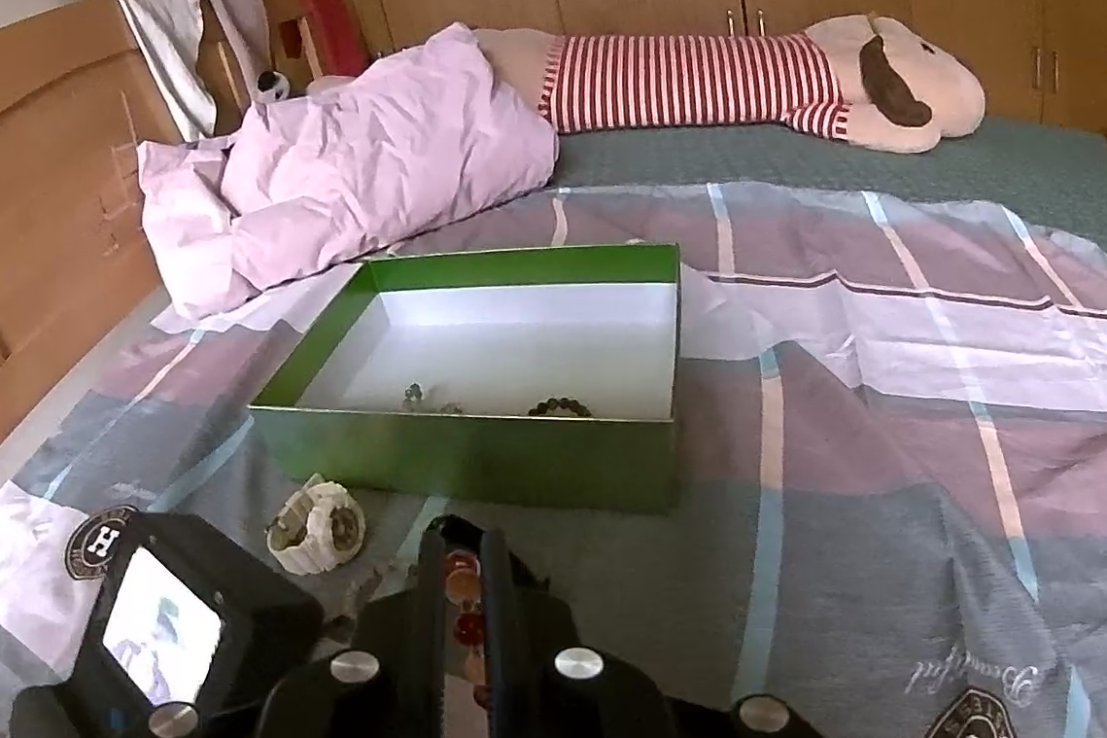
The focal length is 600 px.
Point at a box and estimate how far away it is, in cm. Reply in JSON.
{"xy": [494, 332], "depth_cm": 51.1}
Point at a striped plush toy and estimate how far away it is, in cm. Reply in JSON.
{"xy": [861, 82], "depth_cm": 69.3}
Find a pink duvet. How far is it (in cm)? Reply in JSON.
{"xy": [424, 143], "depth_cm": 68.6}
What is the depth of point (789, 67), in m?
0.767
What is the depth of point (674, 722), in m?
0.063
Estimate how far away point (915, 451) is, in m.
0.304
